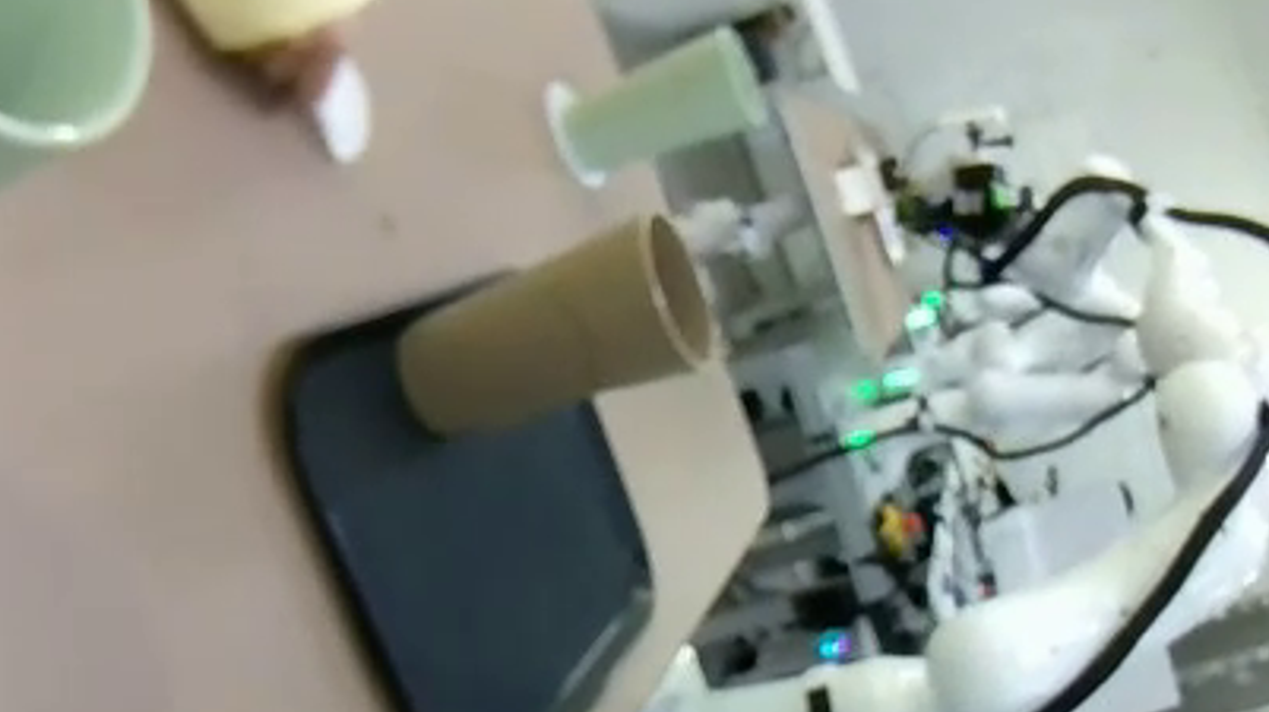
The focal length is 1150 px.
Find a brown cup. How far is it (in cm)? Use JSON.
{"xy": [612, 314], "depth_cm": 55.4}
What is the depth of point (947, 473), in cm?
279.6
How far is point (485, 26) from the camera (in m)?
0.85
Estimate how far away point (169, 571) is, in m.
0.42
